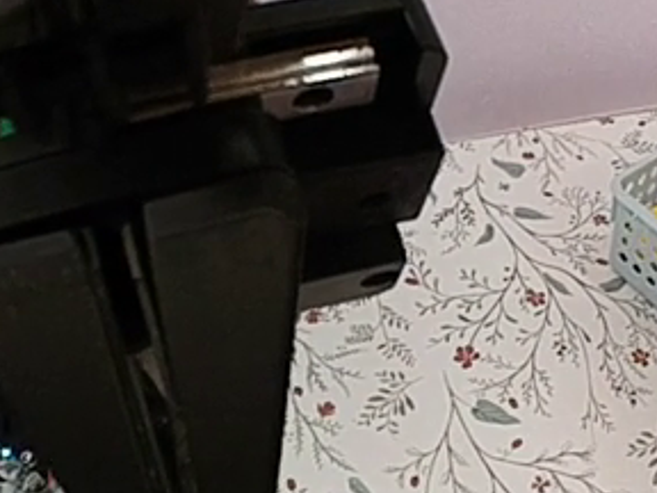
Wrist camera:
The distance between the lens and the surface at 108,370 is 90 mm.
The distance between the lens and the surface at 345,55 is 110 mm.
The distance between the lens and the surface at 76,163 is 94 mm.
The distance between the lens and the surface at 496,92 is 743 mm.
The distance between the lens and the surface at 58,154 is 94 mm.
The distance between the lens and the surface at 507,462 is 472 mm.
